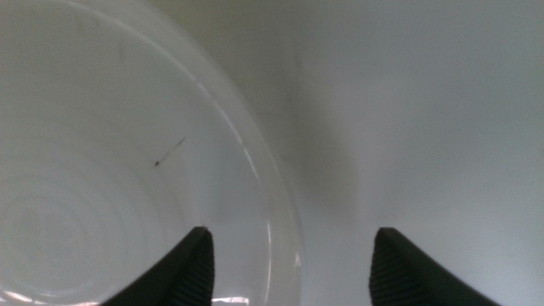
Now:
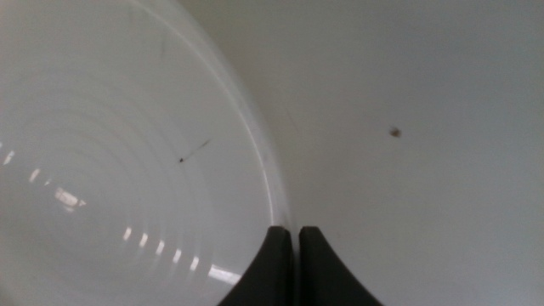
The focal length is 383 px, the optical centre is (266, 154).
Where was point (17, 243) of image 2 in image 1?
out of view
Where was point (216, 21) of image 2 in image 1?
out of view
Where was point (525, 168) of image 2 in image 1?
out of view
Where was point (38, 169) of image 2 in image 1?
out of view
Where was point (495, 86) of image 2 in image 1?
out of view
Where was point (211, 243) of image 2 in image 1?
out of view
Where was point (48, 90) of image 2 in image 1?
out of view
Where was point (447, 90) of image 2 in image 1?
out of view
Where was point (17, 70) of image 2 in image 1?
out of view
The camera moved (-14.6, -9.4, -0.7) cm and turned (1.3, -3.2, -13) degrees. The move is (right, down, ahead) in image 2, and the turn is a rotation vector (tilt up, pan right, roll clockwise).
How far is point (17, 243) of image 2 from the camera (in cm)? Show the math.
In image 1: out of view, so can't triangulate
Depth by eye ≈ 16.4 cm
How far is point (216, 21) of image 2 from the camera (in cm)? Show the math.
In image 1: out of view, so can't triangulate
Depth by eye ≈ 13.1 cm
